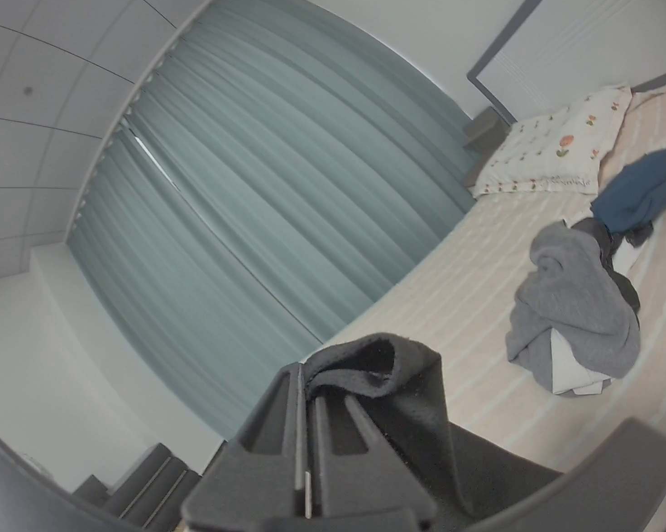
> How far away from the viewer does the spot at pixel <197, 153> sit, in meters?
Roughly 1.4 m from the viewpoint.
> Would you say the spot at pixel <377, 191> or the spot at pixel <131, 313> is farther from the camera?
The spot at pixel <131, 313>, I'd say.
> distance camera the spot at pixel <462, 101>
(Unit: meters)
1.1 m or so.
